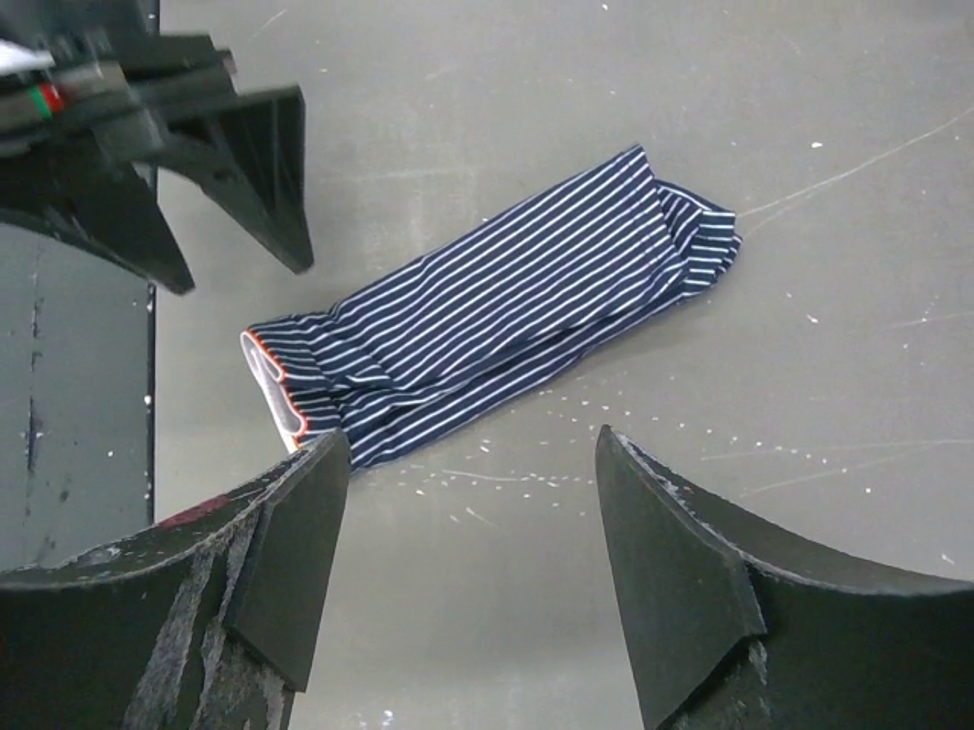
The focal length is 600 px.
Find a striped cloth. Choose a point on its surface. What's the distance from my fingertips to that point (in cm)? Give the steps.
Where the fingertips would meet: at (471, 451), depth ≈ 14.9 cm
Striped cloth: at (498, 311), depth ≈ 31.9 cm
Ahead = object depth - fingertip depth = 31.9 - 14.9 = 17.0 cm
Right of the fingertips ≈ 1.0 cm
Down from the fingertips ≈ -5.2 cm
Distance = √(ahead² + right² + down²) = √(17.0² + 1.0² + (-5.2)²) = 17.8 cm
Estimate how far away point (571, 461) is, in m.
0.321
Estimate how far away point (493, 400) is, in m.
0.319
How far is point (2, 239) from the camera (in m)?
0.333
